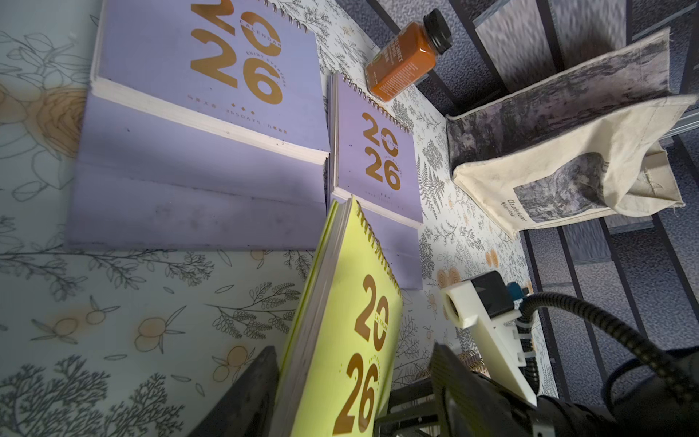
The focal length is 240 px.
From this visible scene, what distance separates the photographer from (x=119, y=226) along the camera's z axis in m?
0.12

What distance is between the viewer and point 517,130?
0.46m

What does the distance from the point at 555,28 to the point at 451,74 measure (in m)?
0.17

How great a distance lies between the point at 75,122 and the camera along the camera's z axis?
124 mm

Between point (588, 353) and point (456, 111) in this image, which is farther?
point (588, 353)

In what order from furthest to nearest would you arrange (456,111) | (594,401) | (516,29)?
(594,401) > (456,111) > (516,29)

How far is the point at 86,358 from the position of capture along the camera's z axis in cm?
10.9

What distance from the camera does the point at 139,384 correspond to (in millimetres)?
118

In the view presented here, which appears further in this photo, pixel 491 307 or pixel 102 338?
pixel 491 307

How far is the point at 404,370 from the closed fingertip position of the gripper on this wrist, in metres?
0.19

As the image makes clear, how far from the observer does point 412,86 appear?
0.45 m

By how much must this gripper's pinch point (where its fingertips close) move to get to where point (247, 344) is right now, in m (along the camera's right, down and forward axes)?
(-0.067, 0.025, 0.060)

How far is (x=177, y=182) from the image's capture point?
0.15 m

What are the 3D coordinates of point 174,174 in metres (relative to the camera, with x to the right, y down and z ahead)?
(-0.107, -0.024, 0.147)

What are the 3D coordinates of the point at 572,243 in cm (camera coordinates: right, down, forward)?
(63.3, 7.1, 70.7)

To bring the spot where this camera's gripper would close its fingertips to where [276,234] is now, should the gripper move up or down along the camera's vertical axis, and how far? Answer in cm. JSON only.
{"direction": "up", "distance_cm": 3.8}

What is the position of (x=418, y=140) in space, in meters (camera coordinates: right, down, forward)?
(0.109, -0.120, 0.410)

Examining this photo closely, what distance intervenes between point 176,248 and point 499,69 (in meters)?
0.59

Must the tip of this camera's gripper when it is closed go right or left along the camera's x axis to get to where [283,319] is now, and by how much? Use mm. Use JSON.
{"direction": "left", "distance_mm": 50}

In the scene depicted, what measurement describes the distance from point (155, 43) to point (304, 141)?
107 mm

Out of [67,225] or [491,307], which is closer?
[67,225]

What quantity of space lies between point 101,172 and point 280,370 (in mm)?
130

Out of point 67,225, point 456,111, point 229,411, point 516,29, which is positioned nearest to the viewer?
point 229,411

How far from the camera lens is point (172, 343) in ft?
0.43

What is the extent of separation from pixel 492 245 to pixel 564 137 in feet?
0.80

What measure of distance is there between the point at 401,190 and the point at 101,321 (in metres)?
0.27

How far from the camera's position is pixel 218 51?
0.17 m
